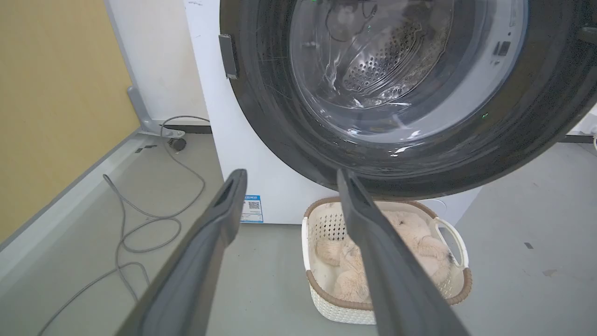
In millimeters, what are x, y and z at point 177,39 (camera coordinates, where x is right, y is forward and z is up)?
(-454, 846, 465)

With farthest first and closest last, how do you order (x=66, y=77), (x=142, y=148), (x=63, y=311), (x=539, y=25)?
(x=142, y=148) > (x=66, y=77) > (x=63, y=311) > (x=539, y=25)

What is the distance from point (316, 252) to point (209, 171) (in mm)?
516

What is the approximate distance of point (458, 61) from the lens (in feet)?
1.24

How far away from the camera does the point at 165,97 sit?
3.244 feet

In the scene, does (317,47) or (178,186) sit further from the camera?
(178,186)

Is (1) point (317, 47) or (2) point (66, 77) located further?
(2) point (66, 77)

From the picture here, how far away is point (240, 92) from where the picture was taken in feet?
1.21

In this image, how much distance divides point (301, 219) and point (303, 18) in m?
0.46

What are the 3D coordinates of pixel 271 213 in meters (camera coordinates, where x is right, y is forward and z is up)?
(-0.068, 0.602, -0.135)

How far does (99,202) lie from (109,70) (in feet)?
1.56

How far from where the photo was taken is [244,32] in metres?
0.32

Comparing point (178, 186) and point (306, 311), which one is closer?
point (306, 311)

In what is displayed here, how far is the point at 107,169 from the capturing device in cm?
85.2

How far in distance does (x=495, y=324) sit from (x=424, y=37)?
1.974 ft

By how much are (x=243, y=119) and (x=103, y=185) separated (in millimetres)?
729

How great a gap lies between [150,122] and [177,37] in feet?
1.26

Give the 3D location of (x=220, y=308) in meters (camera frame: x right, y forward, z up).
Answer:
(-0.168, 0.493, -0.320)

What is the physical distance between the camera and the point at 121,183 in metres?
0.82

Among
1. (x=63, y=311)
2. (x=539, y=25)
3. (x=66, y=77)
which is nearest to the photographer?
(x=539, y=25)

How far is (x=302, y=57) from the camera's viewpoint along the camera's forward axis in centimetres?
38.7

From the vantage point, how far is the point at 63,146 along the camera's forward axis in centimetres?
66.9

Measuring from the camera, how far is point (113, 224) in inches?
26.59
